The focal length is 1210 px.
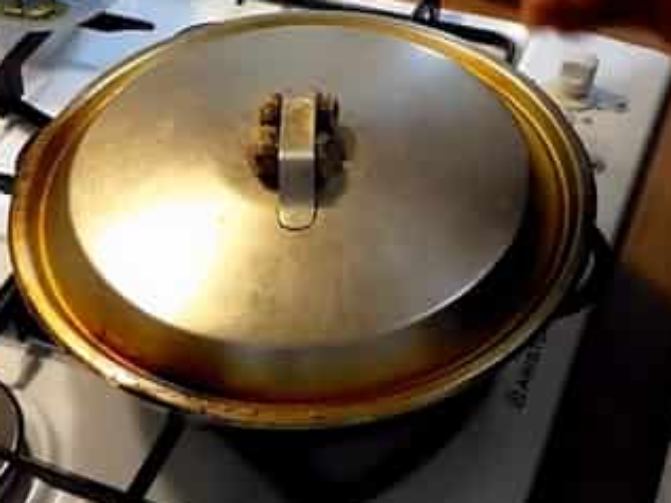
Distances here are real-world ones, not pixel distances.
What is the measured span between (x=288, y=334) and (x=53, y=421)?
0.16 m

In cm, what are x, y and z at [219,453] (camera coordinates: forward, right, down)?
(56, -5, 9)

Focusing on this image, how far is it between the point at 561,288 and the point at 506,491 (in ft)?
0.32

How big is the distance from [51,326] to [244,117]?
0.43ft

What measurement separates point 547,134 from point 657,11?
0.24 metres

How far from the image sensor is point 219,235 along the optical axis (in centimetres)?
51

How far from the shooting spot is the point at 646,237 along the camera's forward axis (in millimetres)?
665

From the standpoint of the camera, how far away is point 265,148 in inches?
20.6

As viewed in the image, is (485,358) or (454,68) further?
(454,68)

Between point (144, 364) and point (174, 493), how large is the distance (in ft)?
0.26

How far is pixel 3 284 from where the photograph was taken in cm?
62

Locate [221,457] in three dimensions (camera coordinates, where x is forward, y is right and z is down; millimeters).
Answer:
(558, -52, 94)

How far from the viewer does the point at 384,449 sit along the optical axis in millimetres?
550

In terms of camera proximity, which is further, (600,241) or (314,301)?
(600,241)

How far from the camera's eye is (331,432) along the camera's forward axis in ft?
1.77

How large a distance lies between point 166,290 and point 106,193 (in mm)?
64

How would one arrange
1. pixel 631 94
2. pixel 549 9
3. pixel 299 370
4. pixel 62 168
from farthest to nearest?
pixel 631 94 > pixel 62 168 > pixel 299 370 > pixel 549 9

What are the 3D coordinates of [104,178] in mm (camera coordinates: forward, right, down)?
(538, -104, -33)

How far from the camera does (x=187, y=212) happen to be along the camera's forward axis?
0.52 metres

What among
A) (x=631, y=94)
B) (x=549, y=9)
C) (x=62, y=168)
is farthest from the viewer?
(x=631, y=94)

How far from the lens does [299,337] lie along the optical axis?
0.48 meters

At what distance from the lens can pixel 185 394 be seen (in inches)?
19.1
